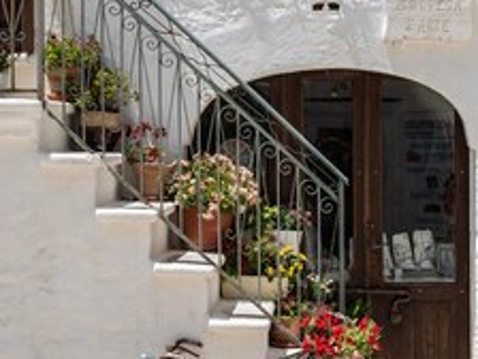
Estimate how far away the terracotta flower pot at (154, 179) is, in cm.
928.1
